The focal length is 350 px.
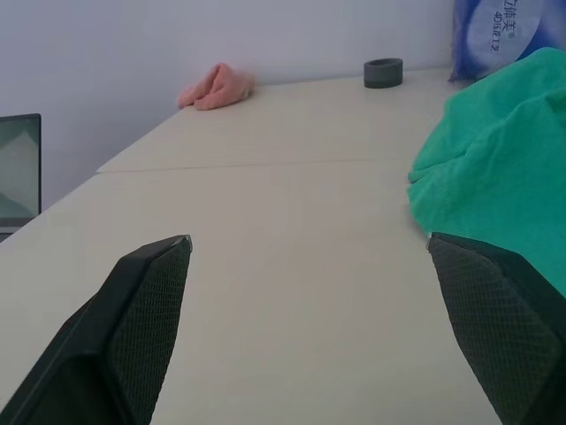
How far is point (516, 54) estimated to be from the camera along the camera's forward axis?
44.3 cm

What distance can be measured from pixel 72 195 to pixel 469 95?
412mm

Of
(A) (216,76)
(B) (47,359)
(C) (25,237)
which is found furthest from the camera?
(A) (216,76)

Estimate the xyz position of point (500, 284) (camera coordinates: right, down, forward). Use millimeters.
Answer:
(43, 14, 69)

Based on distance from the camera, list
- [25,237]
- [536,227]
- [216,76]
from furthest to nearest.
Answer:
[216,76]
[25,237]
[536,227]

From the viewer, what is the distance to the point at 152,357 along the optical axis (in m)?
0.072

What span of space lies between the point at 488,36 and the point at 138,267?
53.8cm

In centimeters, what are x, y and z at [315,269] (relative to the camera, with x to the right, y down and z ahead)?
(2.0, 3.4, 21.9)

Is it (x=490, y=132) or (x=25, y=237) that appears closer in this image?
(x=490, y=132)

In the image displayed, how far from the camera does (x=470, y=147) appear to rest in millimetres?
233

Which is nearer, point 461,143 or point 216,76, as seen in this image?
point 461,143

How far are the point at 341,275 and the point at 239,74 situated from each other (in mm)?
510

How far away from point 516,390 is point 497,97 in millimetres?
248

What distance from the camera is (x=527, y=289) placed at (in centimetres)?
6.5

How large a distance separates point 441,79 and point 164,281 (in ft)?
1.953

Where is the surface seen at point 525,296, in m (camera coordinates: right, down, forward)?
(0.044, 0.015, 0.063)

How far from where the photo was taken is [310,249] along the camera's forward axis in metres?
0.237

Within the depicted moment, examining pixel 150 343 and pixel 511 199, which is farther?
pixel 511 199

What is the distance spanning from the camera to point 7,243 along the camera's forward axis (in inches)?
12.47

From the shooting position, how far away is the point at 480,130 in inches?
9.71

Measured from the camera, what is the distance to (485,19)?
44.7 cm

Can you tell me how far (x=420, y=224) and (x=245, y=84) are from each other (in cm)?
48.6

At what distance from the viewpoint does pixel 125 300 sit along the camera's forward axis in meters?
0.064
